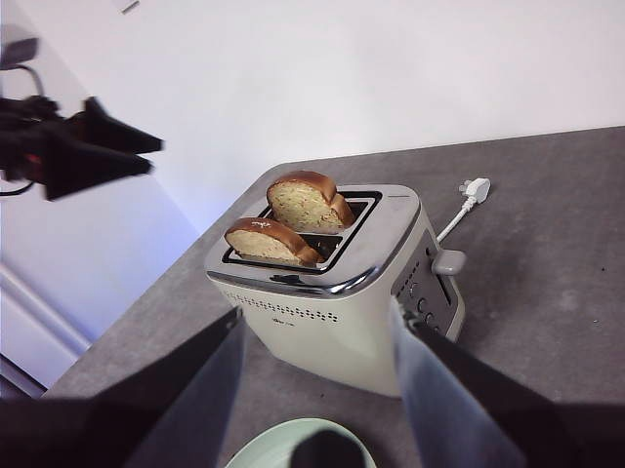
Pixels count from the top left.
The camera sees the bread @ (305, 200) at a depth of 475 mm.
A string stretched from the plate @ (270, 448) to the grey lever @ (447, 263) would measure 288 mm.
For the grey lever, the width is 26 mm.
From the viewpoint of this photo, the grey lever is 414 mm away.
